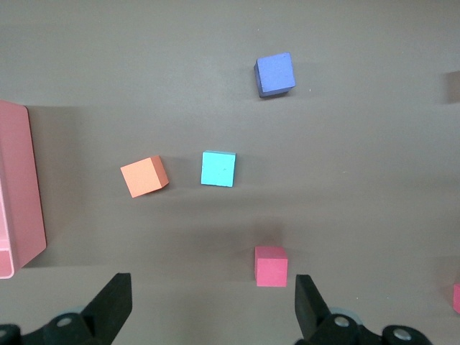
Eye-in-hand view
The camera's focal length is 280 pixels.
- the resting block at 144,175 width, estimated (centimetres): 7.4
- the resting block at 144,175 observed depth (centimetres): 50.7
